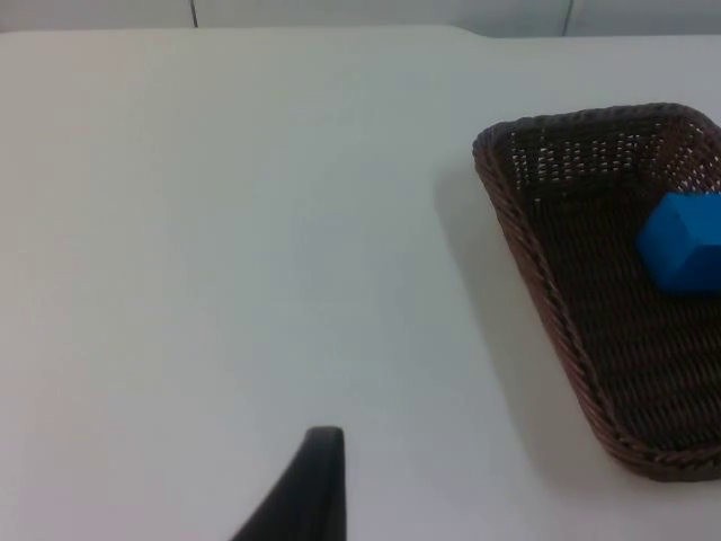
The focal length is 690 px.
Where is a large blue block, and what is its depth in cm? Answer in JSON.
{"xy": [683, 242], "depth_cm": 46.9}
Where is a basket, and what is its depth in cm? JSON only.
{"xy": [541, 282], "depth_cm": 43.3}
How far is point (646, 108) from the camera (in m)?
0.547
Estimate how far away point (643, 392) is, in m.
0.447
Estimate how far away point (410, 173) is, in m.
0.593
